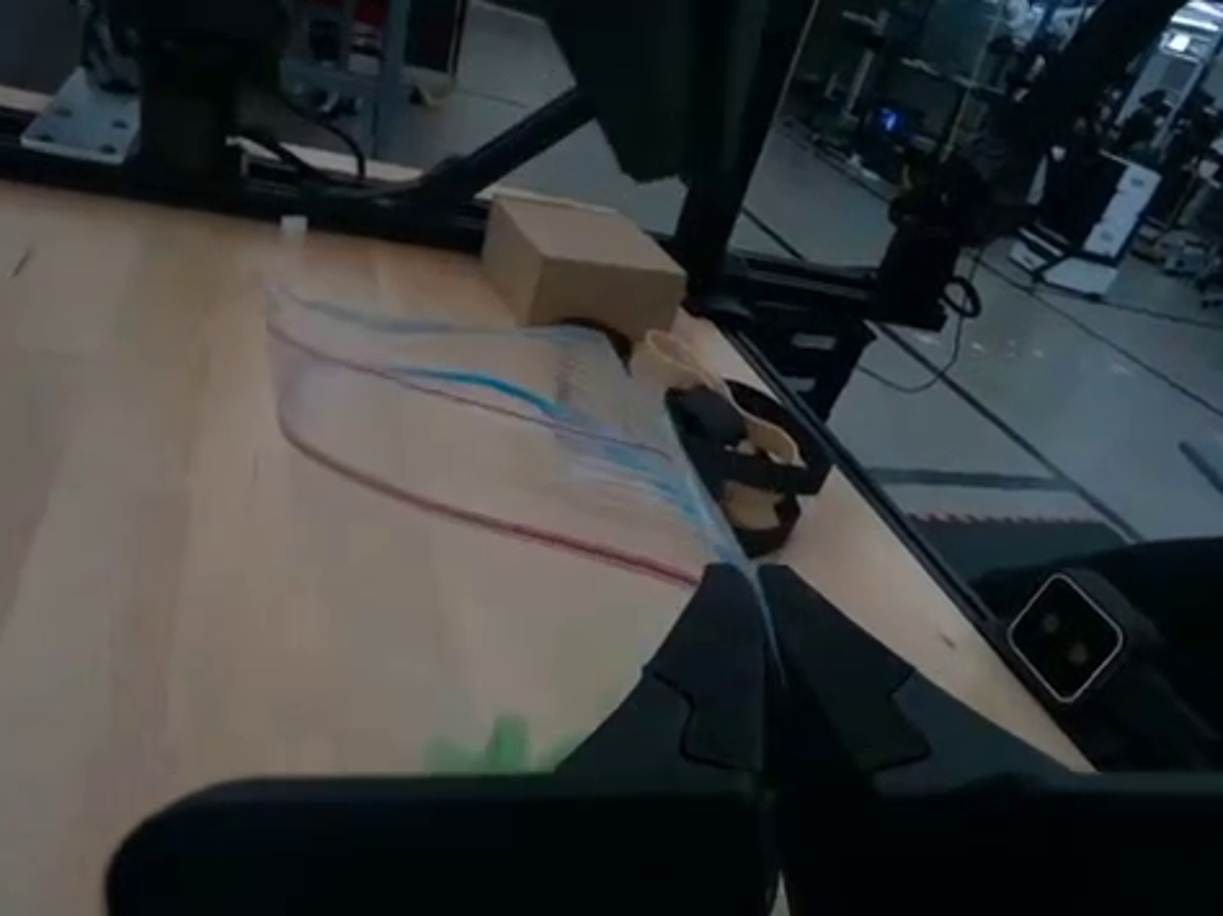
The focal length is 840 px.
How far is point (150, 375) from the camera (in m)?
0.368
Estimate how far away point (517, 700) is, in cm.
28.1
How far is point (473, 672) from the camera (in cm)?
28.5
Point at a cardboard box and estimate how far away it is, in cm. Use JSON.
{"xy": [579, 267], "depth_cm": 51.7}
